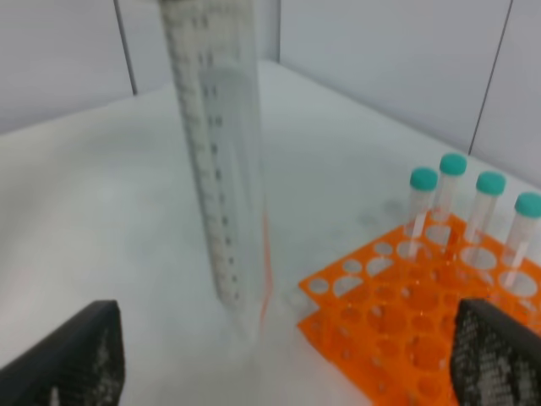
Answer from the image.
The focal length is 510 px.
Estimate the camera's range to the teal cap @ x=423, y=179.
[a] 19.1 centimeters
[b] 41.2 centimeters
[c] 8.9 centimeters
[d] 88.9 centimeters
b

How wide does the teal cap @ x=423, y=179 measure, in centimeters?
2.0 centimeters

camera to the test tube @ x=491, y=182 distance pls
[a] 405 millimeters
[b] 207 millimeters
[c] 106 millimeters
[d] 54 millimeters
a

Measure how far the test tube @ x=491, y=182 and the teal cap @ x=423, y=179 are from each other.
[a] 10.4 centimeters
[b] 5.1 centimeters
b

